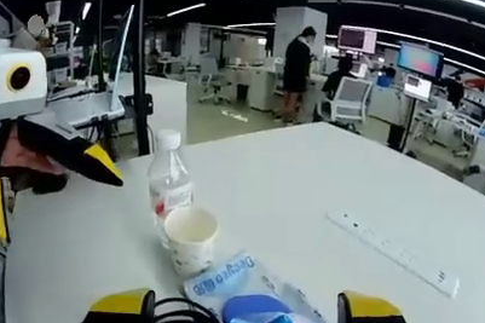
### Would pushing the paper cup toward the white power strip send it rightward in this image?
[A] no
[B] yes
B

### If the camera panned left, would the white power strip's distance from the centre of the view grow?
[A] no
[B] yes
B

